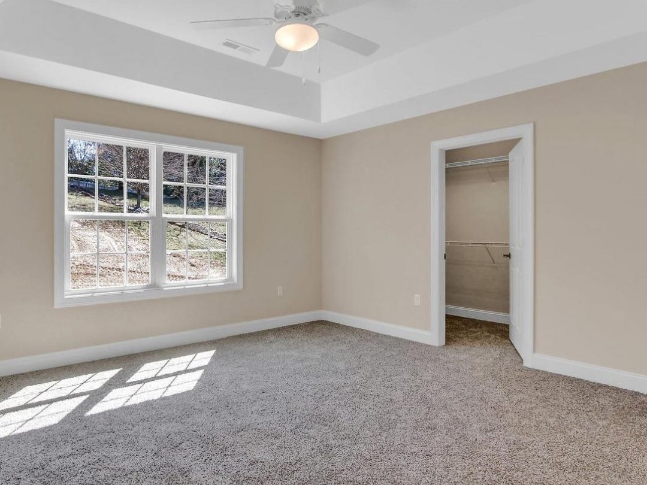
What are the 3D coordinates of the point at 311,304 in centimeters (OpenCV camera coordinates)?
(-18, 81, 548)

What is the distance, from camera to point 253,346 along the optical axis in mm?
4165

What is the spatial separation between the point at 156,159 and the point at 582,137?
12.2ft

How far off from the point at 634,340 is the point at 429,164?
2240mm

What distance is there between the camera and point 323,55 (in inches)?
151

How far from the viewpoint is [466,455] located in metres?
2.21

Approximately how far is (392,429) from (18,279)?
306 cm

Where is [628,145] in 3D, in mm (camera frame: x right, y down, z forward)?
(2228, -717, 3310)

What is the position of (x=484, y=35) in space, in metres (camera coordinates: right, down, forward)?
(1.24, -1.61, 3.39)

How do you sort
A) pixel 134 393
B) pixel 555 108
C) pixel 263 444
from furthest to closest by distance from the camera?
pixel 555 108 > pixel 134 393 > pixel 263 444

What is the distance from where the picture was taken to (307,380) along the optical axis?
325 cm

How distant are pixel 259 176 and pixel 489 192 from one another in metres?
3.11

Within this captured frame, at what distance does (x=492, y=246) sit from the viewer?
5839 mm

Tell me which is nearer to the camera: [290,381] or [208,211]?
[290,381]

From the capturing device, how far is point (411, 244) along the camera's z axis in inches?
182

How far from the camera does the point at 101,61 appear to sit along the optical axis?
3.04m

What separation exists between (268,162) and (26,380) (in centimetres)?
324

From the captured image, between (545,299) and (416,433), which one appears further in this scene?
(545,299)

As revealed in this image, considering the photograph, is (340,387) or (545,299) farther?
(545,299)

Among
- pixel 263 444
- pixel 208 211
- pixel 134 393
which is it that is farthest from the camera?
pixel 208 211

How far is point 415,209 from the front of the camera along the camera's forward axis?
4570 mm

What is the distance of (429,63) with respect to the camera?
3.72 m

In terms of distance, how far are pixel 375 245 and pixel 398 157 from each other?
104 cm
